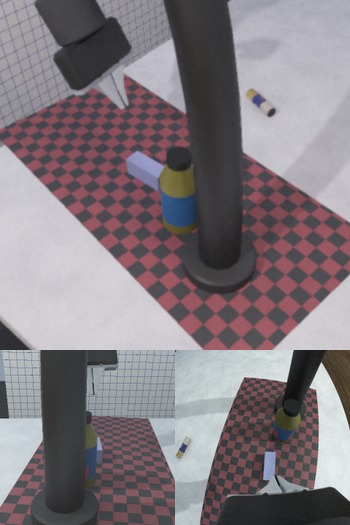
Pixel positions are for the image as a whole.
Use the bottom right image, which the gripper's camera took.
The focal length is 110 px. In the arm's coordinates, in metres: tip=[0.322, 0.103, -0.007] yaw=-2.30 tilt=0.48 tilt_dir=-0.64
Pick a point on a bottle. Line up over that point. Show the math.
Bottle: pixel (286, 420)
Going straight down, the gripper lands at: (270, 479)
Offset right in the image ≈ 0.030 m
Offset up in the image ≈ 0.097 m
Image right, in the arm's axes = (cos(yaw), sin(yaw)) = (cos(-2.30), sin(-2.30)) = (-0.666, -0.746)
Image up, in the arm's axes = (-sin(yaw), cos(yaw)) = (0.746, -0.666)
Move = offset right × image right + offset up × image up = 0.030 × (-0.666, -0.746) + 0.097 × (0.746, -0.666) = (0.052, -0.087) m
Target = tip + move = (0.322, 0.103) + (0.052, -0.087) = (0.374, 0.016) m
Length of the move = √(0.052² + (-0.087)²) = 0.101 m
Lined up before the move (within 0.02 m)? 0.101 ≥ 0.02, so no
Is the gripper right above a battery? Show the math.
Battery: pixel (183, 447)
Going straight down, the gripper lands at: (270, 479)
Offset right in the image ≈ -0.234 m
Offset up in the image ≈ 0.082 m
Image right, in the arm's axes = (cos(yaw), sin(yaw)) = (cos(-2.30), sin(-2.30)) = (-0.666, -0.746)
Image up, in the arm's axes = (-sin(yaw), cos(yaw)) = (0.746, -0.666)
Move = offset right × image right + offset up × image up = -0.234 × (-0.666, -0.746) + 0.082 × (0.746, -0.666) = (0.217, 0.120) m
Target = tip + move = (0.322, 0.103) + (0.217, 0.120) = (0.539, 0.223) m
Length of the move = √(0.217² + 0.120²) = 0.248 m
Lined up (within 0.02 m)? 0.248 ≥ 0.02, so no
